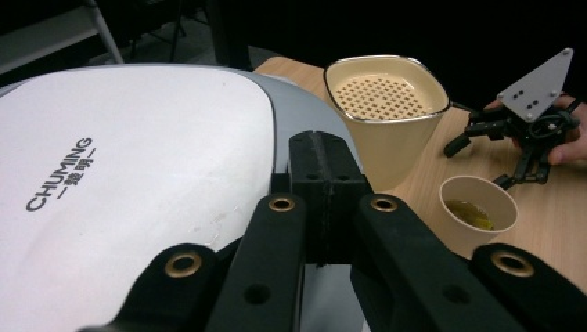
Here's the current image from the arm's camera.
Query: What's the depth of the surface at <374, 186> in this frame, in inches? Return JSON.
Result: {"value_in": 16.3}
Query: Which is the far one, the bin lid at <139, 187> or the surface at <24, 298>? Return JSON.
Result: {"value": "bin lid at <139, 187>"}
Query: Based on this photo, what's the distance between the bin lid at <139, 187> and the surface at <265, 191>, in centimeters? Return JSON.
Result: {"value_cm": 5.1}
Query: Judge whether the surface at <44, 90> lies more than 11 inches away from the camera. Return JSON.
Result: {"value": false}
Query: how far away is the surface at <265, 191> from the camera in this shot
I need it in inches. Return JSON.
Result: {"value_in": 4.2}
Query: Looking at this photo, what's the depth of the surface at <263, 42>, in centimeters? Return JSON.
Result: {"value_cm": 138.1}
